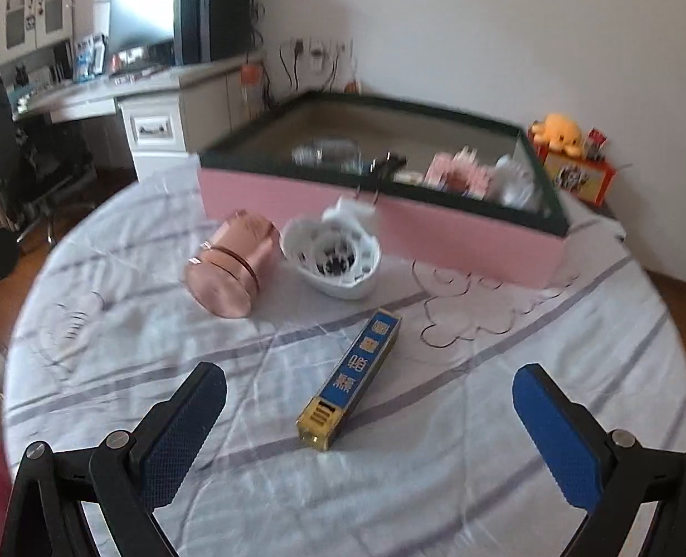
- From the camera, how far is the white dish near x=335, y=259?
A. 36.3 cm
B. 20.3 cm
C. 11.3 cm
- B
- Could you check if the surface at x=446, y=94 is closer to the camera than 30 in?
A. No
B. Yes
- A
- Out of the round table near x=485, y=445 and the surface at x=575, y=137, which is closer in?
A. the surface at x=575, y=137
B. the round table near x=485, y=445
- B
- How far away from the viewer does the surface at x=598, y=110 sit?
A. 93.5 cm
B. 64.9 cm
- A
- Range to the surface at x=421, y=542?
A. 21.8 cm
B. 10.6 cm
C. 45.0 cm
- B
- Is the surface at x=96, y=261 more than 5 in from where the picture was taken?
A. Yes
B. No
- A
